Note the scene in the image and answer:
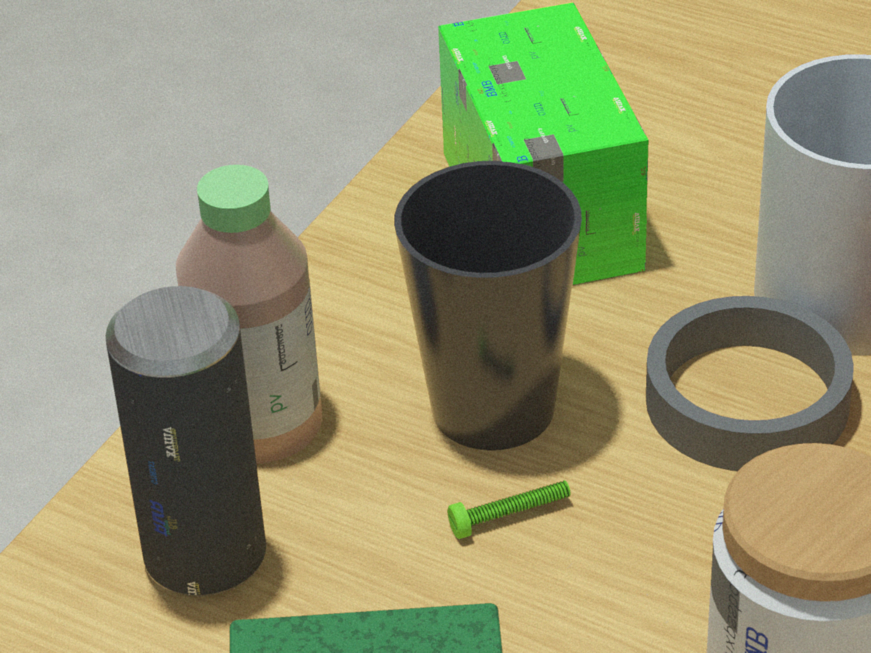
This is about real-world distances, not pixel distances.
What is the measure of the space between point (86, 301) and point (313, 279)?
115.6 centimetres

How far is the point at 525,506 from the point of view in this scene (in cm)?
102.5

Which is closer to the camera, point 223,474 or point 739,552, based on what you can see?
point 739,552

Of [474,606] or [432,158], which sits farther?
[432,158]

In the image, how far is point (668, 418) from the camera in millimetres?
1051

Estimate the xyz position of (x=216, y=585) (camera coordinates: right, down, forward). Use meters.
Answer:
(-0.092, 0.109, 0.994)

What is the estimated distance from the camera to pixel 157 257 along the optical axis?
2.326 metres

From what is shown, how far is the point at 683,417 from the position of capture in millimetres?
1042

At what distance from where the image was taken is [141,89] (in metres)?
2.543

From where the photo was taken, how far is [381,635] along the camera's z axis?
0.928 metres

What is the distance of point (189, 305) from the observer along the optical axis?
939 millimetres

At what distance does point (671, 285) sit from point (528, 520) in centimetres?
17.2

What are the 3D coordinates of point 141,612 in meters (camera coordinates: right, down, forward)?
(-0.124, 0.121, 0.996)

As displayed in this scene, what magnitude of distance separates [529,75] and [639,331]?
13.6cm

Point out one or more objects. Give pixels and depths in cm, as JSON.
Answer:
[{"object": "cup", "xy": [490, 316], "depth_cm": 99.8}, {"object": "bolt", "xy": [503, 507], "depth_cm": 102.2}]

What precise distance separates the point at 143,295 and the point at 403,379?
0.190m

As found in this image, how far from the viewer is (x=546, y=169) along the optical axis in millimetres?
1096

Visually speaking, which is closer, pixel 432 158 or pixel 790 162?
pixel 790 162
